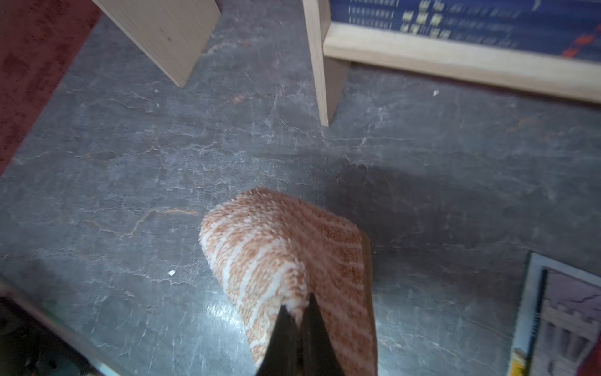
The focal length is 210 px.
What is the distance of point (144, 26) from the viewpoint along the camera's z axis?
27.4 centimetres

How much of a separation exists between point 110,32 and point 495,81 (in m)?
0.624

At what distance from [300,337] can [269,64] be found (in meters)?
0.341

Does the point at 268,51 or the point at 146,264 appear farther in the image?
the point at 268,51

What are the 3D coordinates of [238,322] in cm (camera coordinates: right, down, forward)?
(-6.7, 14.9, 24.3)

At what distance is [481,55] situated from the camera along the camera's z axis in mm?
140

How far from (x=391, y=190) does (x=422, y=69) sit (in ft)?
0.417

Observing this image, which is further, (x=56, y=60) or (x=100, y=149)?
(x=56, y=60)

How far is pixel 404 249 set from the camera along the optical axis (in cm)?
23.0

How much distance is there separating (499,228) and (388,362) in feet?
0.561

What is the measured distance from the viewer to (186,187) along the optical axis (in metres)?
0.300

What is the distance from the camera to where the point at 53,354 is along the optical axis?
0.253m

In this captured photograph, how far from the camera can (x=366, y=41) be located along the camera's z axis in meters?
0.160

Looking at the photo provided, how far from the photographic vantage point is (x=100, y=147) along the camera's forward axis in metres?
0.351

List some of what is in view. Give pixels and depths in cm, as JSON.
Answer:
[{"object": "cloth", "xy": [277, 247], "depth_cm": 9.2}]

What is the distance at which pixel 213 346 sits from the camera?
0.793 feet

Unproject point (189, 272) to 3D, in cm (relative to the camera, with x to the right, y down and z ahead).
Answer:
(-13.8, 10.5, 26.9)

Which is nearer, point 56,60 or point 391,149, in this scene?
point 391,149
